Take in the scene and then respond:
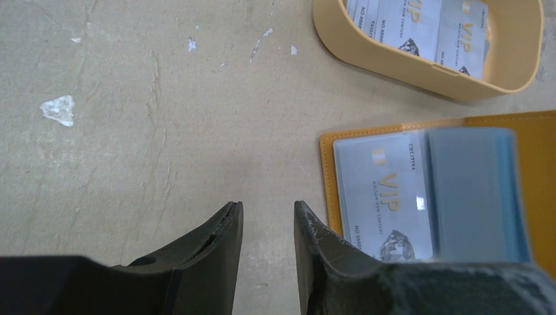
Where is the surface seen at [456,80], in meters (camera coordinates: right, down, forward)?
(0.128, -0.059, 0.205)

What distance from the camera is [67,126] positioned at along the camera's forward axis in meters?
0.16

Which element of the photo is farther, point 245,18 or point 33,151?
point 245,18

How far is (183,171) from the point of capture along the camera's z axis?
0.18 meters

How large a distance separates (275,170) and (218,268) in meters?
0.12

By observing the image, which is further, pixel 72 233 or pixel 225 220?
pixel 72 233

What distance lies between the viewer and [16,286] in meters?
0.03

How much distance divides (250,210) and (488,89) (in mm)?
199

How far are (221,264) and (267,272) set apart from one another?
112mm

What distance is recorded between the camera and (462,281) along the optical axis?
0.03 m

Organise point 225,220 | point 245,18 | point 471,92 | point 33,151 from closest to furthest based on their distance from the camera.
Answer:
point 225,220
point 33,151
point 245,18
point 471,92

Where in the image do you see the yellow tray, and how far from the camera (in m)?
(459,85), 0.213 m

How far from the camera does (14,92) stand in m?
0.15

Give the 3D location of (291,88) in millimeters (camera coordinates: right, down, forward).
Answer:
(7, -52, 204)

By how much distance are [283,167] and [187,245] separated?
12.1 cm

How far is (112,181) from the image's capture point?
16.6 centimetres

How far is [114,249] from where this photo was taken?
166mm

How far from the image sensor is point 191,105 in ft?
0.59
